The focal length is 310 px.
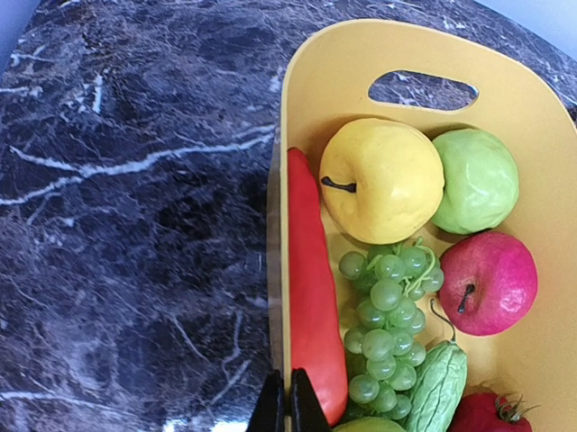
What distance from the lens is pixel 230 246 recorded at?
205mm

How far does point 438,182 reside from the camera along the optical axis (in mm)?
153

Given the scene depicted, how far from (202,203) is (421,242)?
0.151 m

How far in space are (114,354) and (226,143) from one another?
171 mm

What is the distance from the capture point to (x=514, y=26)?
333mm

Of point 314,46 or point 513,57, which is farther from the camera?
point 513,57

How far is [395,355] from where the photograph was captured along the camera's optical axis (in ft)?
0.511

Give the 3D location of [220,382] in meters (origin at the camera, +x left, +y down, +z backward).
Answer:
(0.041, 0.112, -0.185)

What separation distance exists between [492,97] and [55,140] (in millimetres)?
318

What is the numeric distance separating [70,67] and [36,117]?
5.5 centimetres

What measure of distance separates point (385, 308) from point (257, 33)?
0.243 metres

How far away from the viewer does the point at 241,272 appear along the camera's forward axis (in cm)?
20.2

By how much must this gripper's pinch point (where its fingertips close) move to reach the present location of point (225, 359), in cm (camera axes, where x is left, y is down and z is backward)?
(3.9, 4.1, -9.7)

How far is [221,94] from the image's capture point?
226 mm

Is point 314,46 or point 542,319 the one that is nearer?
point 314,46

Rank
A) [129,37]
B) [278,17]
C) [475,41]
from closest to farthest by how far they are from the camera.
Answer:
[129,37] < [278,17] < [475,41]

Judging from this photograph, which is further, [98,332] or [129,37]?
[129,37]

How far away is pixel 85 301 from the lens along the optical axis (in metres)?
0.181

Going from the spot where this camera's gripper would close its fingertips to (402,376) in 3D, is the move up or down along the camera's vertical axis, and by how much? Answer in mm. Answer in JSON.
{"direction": "down", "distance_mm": 36}

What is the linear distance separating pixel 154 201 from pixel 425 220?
0.174m

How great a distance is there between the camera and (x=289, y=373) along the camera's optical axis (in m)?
0.080

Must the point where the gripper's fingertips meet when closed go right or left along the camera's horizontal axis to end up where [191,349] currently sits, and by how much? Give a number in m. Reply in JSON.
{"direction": "left", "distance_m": 0.062}

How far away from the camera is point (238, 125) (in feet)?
0.730

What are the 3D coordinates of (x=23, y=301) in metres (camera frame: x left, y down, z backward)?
(0.194, 0.064, -0.172)

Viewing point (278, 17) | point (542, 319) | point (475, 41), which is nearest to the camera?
point (542, 319)

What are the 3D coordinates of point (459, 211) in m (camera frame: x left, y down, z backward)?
(-0.106, -0.003, -0.163)

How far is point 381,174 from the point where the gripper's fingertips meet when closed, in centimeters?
10.5
